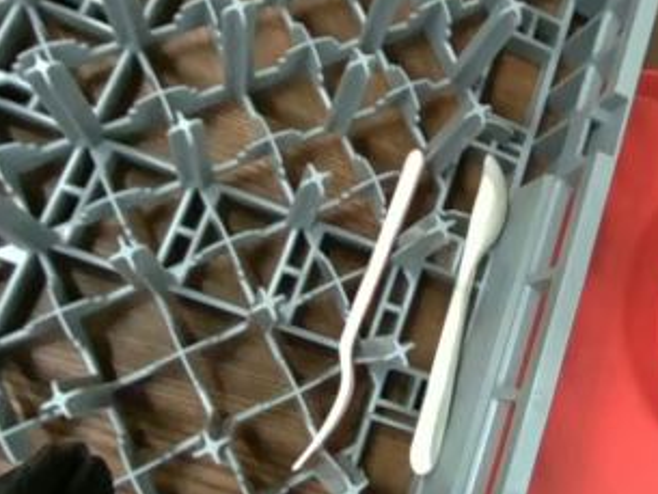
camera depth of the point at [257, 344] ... 345 mm
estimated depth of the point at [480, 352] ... 323 mm
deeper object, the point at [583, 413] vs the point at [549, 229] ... The point at [583, 413]
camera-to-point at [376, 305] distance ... 349 mm
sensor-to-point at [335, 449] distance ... 338 mm
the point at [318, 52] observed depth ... 354 mm
